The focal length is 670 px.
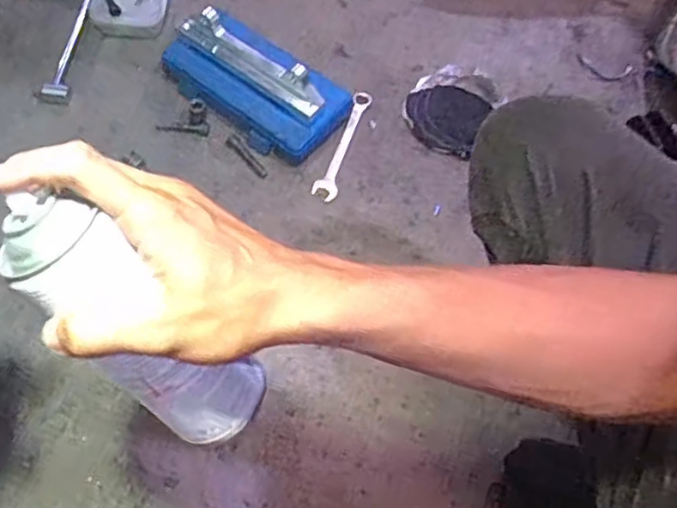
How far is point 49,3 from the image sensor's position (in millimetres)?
1016

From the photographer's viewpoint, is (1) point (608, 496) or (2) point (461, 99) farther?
(2) point (461, 99)

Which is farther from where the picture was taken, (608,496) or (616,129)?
(616,129)

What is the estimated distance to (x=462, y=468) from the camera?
2.478 feet

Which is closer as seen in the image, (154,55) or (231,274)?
(231,274)

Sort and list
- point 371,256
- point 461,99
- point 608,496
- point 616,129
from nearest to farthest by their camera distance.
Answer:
point 608,496, point 616,129, point 371,256, point 461,99

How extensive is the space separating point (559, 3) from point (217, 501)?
916 mm

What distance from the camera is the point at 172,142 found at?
90.9 centimetres

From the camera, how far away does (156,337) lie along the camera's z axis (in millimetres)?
294

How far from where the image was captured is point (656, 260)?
53.2cm

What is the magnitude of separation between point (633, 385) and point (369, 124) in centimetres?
65.3

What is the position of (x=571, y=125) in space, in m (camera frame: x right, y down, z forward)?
(0.176, -0.102, 0.563)

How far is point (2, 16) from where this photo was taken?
1.001 meters

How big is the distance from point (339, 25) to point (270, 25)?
0.355ft

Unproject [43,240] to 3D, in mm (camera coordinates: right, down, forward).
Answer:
(-136, -6, 289)

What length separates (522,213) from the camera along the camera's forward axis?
0.549 metres

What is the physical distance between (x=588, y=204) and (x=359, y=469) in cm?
38.5

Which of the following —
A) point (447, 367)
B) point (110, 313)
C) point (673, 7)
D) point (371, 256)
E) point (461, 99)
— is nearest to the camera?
point (110, 313)

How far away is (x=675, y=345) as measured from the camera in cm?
36.8

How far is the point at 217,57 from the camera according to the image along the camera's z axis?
0.908 m

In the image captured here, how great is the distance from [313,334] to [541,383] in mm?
125

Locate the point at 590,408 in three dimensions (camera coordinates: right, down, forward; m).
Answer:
(0.125, 0.078, 0.381)

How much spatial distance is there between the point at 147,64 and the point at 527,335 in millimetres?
778
